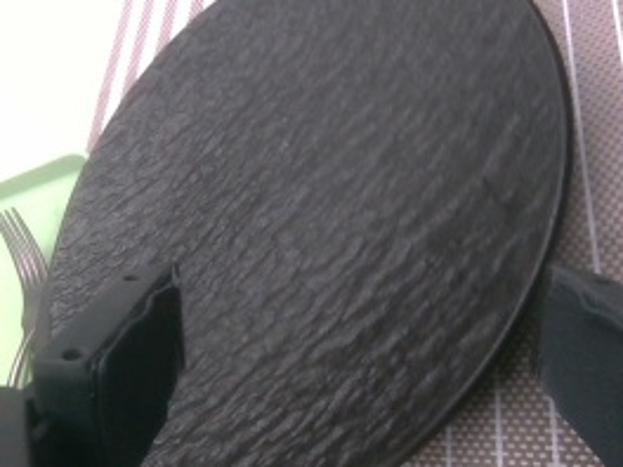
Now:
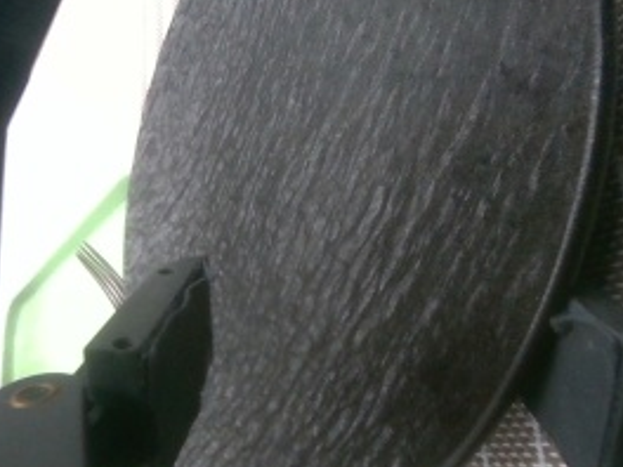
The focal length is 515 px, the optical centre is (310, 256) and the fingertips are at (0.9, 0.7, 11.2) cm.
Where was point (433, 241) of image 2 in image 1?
[401, 290]
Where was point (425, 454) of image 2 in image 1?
[374, 450]
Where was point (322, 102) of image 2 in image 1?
[316, 155]
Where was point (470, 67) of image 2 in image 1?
[457, 170]
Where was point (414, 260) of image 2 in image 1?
[381, 301]
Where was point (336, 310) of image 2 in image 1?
[296, 328]
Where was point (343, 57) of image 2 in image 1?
[344, 126]
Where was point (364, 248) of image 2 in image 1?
[334, 283]
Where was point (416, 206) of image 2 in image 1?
[390, 260]
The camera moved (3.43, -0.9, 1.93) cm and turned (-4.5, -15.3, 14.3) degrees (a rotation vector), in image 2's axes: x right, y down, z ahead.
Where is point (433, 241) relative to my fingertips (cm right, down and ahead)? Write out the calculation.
Match in image 1: (401, 290)
Lens distortion: small
Without the rotation = (401, 290) rotated by (4.5, 15.3, -14.3) degrees = (553, 207)
Parallax in x = 553 - 433 = 120 px
Pixels from centre = 553 - 310 = 243 px
Depth = (focal length · move right - pixels from centre · move ahead) / parallax = (515 · 3.43 - 243 · 1.93) / 120 = (1766.45 - 468.99) / 120 = 1297.46 / 120 = 10.8 cm
Right of the camera = (x - centre x) · depth / focal length = (433 - 310) · 10.8 / 515 = 2.6 cm
Down from the camera = (y - centre y) · depth / focal length = (241 - 256) · 10.8 / 515 = -0.3 cm
From the fingertips = (right, down, depth) - fingertips = (2.6, -0.3, 10.8) - (0.9, 0.7, 11.2) = (1.7, -1.0, -0.4) cm
Would the fingertips close on that exact spot? maybe
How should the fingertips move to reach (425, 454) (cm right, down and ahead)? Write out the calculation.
Match in image 1: (374, 450)
Lens distortion: small
Without the rotation = (374, 450) rotated by (4.5, 15.3, -14.3) degrees = (562, 379)
Parallax in x = 562 - 425 = 137 px
Pixels from centre = 562 - 310 = 252 px
Depth = (focal length · move right - pixels from centre · move ahead) / parallax = (515 · 3.43 - 252 · 1.93) / 137 = (1766.45 - 486.36) / 137 = 1280.09 / 137 = 9.3 cm
Right of the camera = (x - centre x) · depth / focal length = (425 - 310) · 9.3 / 515 = 2.1 cm
Down from the camera = (y - centre y) · depth / focal length = (454 - 256) · 9.3 / 515 = 3.6 cm
From the fingertips = (right, down, depth) - fingertips = (2.1, 3.6, 9.3) - (0.9, 0.7, 11.2) = (1.2, 2.9, -1.9) cm
Would the fingertips close on that exact spot? no
